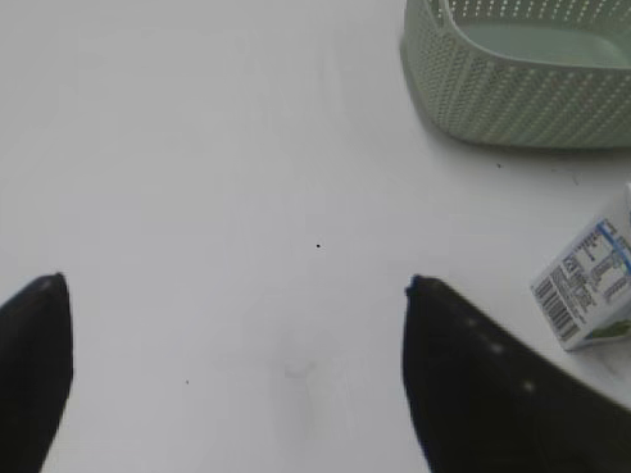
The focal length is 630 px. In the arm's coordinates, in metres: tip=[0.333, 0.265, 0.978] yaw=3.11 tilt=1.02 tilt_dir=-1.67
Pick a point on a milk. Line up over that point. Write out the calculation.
Milk: at (590, 290)
Where the gripper would land: below the picture
Gap right in the picture: about 0.189 m
Gap up in the picture: about 0.089 m
Picture right, in the arm's axes = (cos(yaw), sin(yaw)) = (cos(3.11), sin(3.11)) = (-1.000, 0.032)
Picture up, in the arm's axes = (-sin(yaw), cos(yaw)) = (-0.032, -1.000)
Move = gap right * picture right + gap up * picture up = 0.189 * (-1.000, 0.032) + 0.089 * (-0.032, -1.000) = (-0.192, -0.083) m
New position = tip + move = (0.333, 0.265) + (-0.192, -0.083) = (0.141, 0.182) m
Distance to move = sqrt((-0.192)^2 + (-0.083)^2) = 0.209 m
Lined up to begin with (within 0.02 m)? 0.209 >= 0.02, so no
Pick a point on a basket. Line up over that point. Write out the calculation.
Basket: at (513, 101)
Where the gripper would land: below the picture
Gap right in the picture: about 0.183 m
Gap up in the picture: about 0.208 m
Picture right, in the arm's axes = (cos(yaw), sin(yaw)) = (cos(3.11), sin(3.11)) = (-1.000, 0.032)
Picture up, in the arm's axes = (-sin(yaw), cos(yaw)) = (-0.032, -1.000)
Move = gap right * picture right + gap up * picture up = 0.183 * (-1.000, 0.032) + 0.208 * (-0.032, -1.000) = (-0.190, -0.202) m
New position = tip + move = (0.333, 0.265) + (-0.190, -0.202) = (0.143, 0.063) m
Distance to move = sqrt((-0.190)^2 + (-0.202)^2) = 0.277 m
Lined up to begin with (within 0.02 m)? 0.277 >= 0.02, so no
